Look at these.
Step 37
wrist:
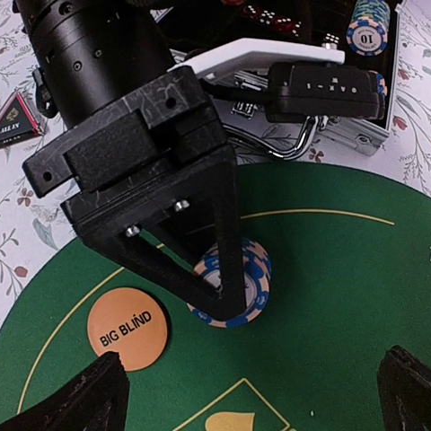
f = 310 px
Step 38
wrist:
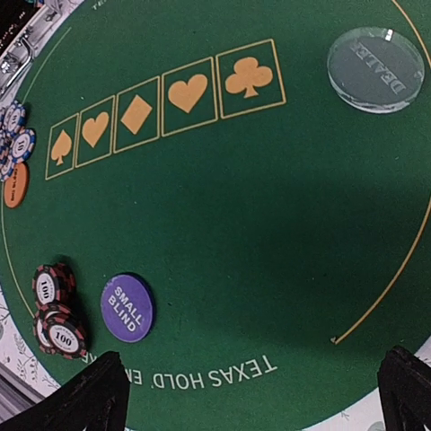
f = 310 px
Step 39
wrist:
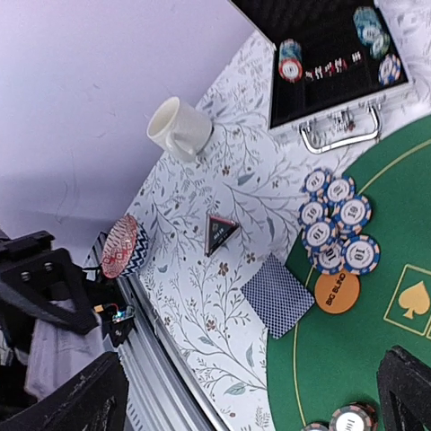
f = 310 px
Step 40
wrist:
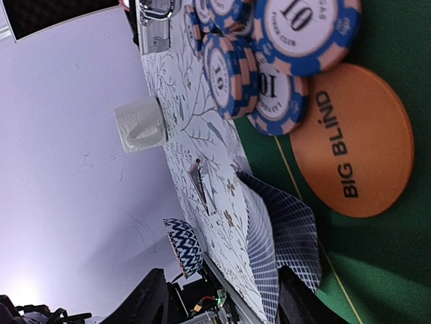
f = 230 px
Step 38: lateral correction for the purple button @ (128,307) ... left
